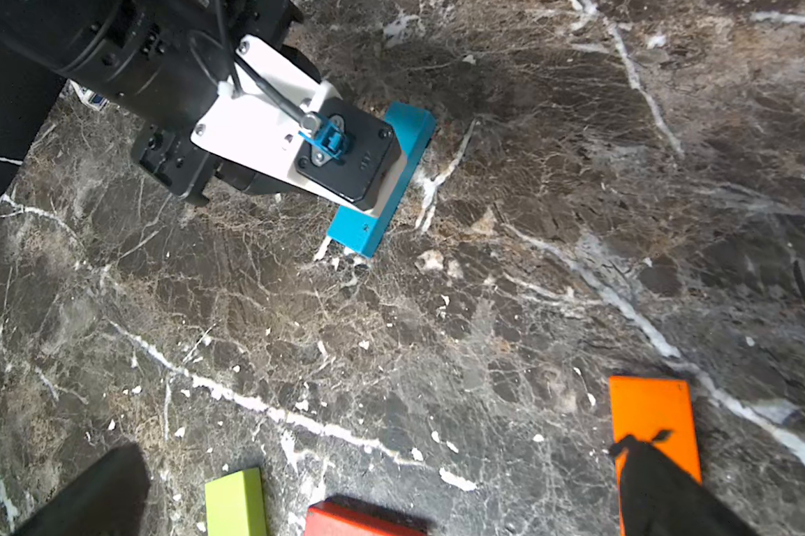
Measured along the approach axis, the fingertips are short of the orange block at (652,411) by 3 inches.
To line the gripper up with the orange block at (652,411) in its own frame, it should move 4 inches right and 3 inches down.
